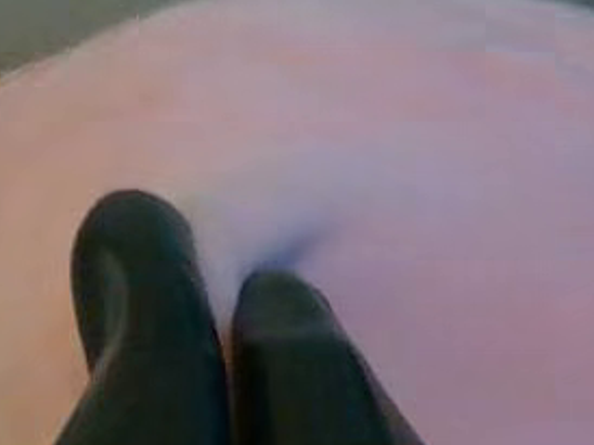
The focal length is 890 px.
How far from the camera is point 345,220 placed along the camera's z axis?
0.128m

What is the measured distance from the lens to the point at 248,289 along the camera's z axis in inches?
3.80

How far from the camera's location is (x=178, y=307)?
0.077m

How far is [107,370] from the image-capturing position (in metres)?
0.070

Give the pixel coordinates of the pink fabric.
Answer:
[486,205]

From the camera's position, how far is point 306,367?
2.85 inches
